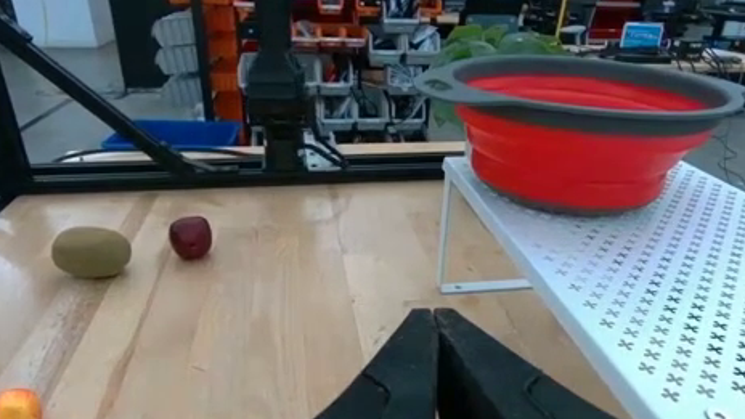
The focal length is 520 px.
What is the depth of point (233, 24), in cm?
252.6
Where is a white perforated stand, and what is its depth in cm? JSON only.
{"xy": [721, 307], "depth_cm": 26.2}
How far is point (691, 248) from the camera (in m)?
0.319
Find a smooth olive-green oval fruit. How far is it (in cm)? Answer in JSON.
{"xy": [90, 248], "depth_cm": 50.1}
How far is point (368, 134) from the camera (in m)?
2.410
